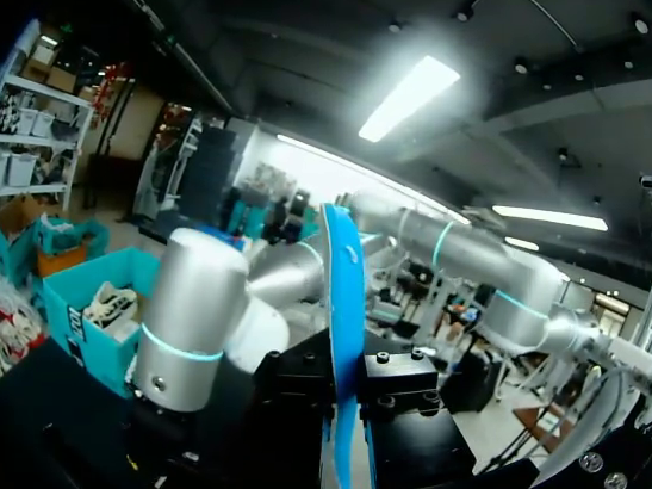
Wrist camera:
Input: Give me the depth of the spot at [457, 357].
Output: approximately 2.09 metres
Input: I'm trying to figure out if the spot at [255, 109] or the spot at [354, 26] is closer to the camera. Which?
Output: the spot at [354, 26]
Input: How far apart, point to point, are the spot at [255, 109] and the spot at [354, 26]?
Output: approximately 3.04 metres
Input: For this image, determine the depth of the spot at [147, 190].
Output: approximately 3.25 metres
